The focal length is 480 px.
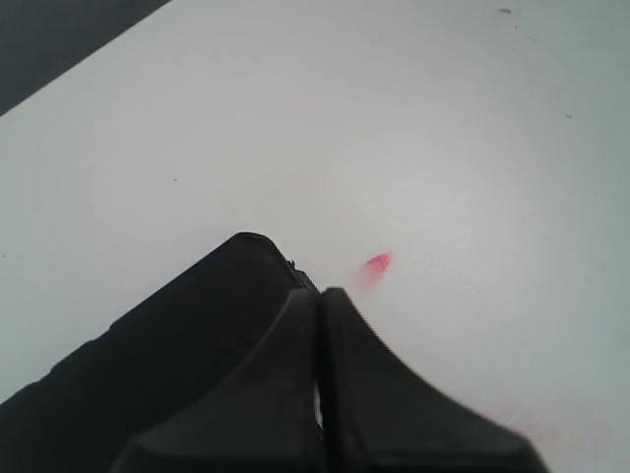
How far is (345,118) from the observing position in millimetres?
361

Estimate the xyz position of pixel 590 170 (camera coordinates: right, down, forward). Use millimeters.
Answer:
(185, -29, 328)

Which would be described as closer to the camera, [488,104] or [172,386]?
[172,386]

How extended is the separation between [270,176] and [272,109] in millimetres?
56

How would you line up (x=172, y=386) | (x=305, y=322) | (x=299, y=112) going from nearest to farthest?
(x=305, y=322) < (x=172, y=386) < (x=299, y=112)

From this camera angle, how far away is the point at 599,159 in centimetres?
33.0

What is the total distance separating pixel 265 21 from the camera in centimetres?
39.9

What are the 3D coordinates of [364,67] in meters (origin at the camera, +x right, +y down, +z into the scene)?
(0.040, -0.113, 0.374)

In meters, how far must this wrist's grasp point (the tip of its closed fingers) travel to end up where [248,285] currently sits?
0.155

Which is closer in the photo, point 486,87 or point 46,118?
point 486,87

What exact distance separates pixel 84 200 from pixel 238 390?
1.083 ft

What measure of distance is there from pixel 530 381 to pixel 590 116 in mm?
186

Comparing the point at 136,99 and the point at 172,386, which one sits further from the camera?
the point at 136,99

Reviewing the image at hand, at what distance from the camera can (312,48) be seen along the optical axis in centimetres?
38.5

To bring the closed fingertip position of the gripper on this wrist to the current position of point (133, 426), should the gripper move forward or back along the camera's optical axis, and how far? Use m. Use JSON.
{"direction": "forward", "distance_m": 0.132}

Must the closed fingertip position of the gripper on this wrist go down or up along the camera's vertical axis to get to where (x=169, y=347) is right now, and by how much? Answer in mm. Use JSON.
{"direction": "down", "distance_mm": 40}

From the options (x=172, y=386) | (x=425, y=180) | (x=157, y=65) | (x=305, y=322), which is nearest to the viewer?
(x=305, y=322)

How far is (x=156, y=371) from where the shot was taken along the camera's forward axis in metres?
0.260

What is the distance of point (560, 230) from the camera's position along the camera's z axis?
0.317 m

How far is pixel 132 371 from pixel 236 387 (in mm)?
215

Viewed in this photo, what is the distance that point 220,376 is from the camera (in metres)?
0.255

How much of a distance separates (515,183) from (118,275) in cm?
27.9

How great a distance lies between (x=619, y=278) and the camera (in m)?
0.303

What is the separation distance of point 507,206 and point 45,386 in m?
0.298

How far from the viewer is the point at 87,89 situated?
394mm

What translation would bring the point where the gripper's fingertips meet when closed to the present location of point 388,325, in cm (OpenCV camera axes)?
(4.6, 3.9, 18.9)

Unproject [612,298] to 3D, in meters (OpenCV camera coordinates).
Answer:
(0.183, 0.051, 0.300)
